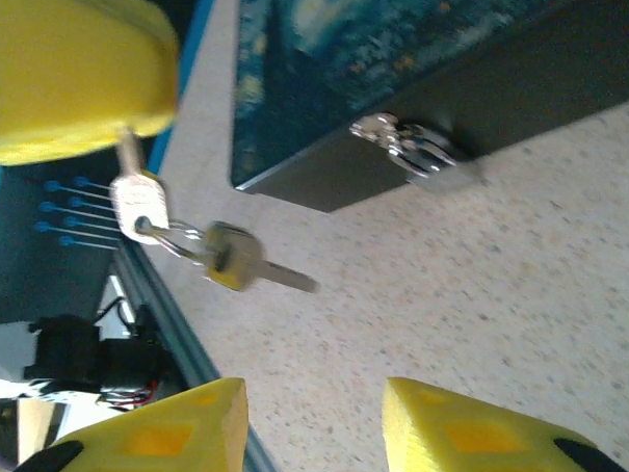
How far to go forward till I'm level with the dark box at [534, 82], in m?

roughly 0.109 meters

left/right + up/down from the gripper axis to the key at [233, 259]
(in m)

0.022 meters left / 0.021 meters up

The key at [233, 259]: how far in front of the fingers, along the direction the hand points, in m?

roughly 0.028 meters

Is the gripper lined up with the padlock at [416, 150] to within 0.03 meters?

no

Tell me if the tool tip is pointed at the dark box at [534, 82] with no more than 0.05 meters of miss.

no

